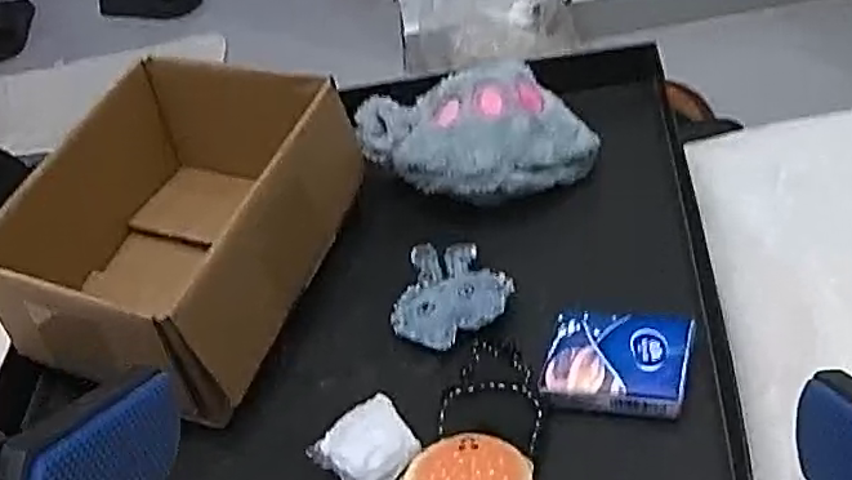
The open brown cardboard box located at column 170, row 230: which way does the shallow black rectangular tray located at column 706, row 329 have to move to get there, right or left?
Left.
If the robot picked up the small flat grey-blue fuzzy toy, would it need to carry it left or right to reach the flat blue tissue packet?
Right.
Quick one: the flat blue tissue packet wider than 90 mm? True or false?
False.
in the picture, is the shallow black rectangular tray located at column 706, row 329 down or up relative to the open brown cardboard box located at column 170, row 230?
Down.
